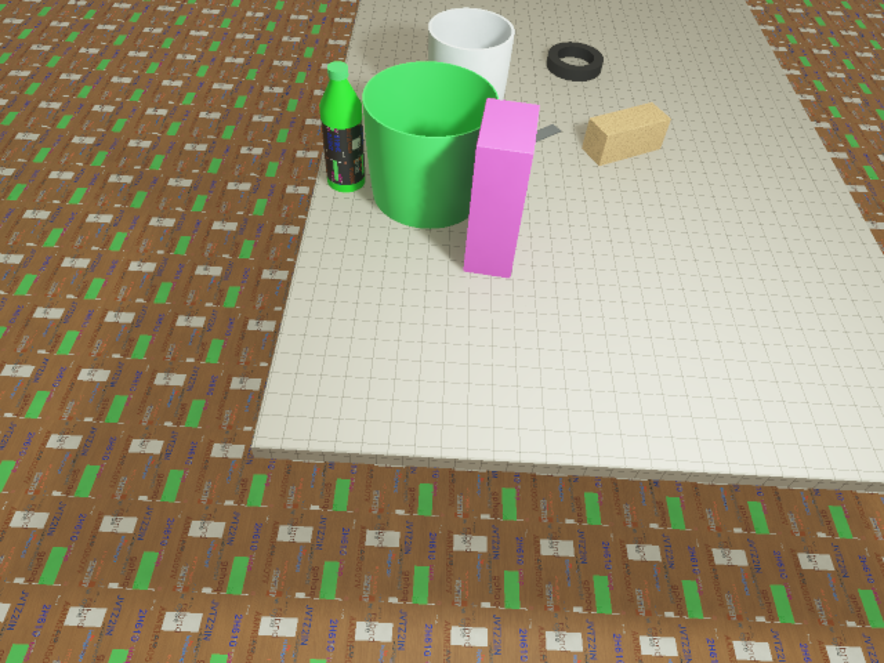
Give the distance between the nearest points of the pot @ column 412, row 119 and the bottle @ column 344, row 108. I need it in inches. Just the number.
0.3
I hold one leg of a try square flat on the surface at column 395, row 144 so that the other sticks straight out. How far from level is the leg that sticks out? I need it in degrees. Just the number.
1
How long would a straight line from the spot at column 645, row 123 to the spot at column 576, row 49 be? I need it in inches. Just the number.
13.5
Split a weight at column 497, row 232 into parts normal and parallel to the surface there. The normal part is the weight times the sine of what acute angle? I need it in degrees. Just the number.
0
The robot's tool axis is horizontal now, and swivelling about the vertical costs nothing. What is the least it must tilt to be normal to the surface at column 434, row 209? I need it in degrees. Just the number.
5
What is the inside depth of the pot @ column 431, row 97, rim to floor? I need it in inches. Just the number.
6.6
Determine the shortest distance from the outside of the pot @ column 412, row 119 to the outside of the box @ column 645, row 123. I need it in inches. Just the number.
8.5
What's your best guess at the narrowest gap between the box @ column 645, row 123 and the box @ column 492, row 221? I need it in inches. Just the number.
9.3
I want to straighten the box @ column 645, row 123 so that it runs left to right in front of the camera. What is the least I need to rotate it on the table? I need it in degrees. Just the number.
26
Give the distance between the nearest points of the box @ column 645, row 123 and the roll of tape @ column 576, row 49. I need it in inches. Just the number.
7.5
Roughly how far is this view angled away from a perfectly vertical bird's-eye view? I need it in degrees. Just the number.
39
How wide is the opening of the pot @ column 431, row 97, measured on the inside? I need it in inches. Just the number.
7.7
